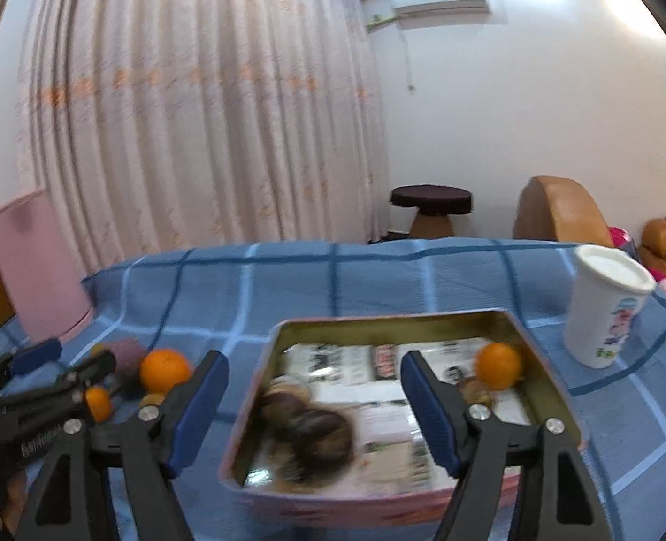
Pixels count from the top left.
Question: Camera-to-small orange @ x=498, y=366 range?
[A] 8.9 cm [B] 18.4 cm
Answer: B

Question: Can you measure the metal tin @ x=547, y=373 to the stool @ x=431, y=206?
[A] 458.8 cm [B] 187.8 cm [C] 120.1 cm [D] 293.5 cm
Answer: B

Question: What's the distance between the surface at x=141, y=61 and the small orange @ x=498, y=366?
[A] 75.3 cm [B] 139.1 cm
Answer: B

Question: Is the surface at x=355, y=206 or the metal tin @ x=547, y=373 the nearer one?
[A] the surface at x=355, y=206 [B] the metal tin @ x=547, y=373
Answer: B

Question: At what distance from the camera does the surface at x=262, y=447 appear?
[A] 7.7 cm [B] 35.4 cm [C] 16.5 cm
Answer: C

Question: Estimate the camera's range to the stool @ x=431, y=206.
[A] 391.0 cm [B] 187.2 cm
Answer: B

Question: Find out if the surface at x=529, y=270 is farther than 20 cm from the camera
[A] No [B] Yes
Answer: B

